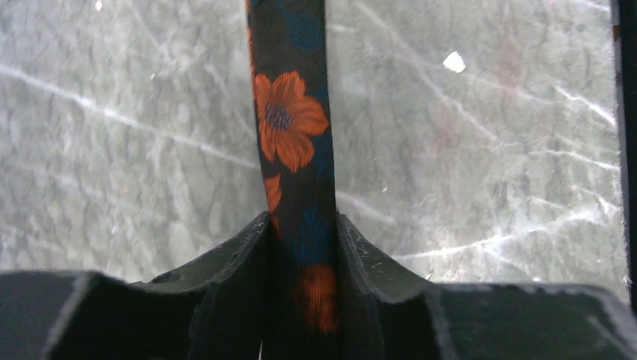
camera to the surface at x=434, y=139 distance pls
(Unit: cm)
15.3 cm

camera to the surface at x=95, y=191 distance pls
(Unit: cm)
16.2 cm

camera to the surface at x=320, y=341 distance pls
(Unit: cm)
12.3 cm

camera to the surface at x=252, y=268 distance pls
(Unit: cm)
10.7 cm

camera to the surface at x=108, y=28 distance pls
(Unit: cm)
16.5 cm

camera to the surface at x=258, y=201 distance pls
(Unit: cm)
15.7 cm

